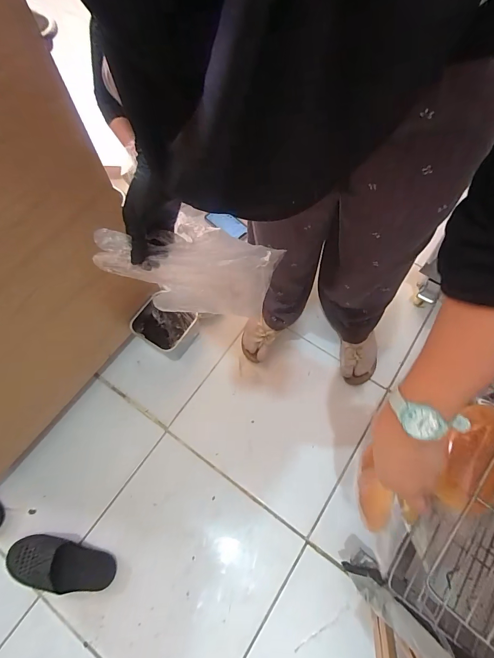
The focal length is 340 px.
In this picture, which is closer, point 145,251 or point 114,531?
point 145,251

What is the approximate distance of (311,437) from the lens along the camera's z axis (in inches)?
32.86

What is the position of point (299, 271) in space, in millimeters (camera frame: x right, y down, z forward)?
(118, -130, 766)

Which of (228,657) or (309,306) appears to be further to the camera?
(309,306)

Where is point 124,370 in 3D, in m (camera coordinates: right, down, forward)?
(-0.324, 0.110, 0.894)

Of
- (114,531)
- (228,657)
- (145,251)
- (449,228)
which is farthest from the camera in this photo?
(114,531)

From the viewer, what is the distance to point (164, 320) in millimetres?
898

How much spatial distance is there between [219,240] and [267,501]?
1.983 feet

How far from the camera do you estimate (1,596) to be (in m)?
0.89

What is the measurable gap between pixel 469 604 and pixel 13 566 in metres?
0.80

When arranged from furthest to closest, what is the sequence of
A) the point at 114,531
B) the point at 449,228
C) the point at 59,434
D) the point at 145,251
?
the point at 59,434
the point at 114,531
the point at 145,251
the point at 449,228

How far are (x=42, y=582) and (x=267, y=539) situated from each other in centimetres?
45.3

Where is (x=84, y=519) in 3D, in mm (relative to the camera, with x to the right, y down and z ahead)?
(-365, 428, 758)

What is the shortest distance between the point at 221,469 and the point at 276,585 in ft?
0.84

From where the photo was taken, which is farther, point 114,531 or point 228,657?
point 114,531

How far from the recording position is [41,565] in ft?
2.21

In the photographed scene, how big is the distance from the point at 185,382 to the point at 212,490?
0.27 m

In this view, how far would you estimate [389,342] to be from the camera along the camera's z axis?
911 mm

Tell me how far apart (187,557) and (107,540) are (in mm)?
180

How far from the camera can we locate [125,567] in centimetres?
72.1

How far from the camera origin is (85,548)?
2.391 ft

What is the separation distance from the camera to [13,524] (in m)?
0.74

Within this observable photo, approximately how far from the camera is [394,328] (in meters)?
0.92
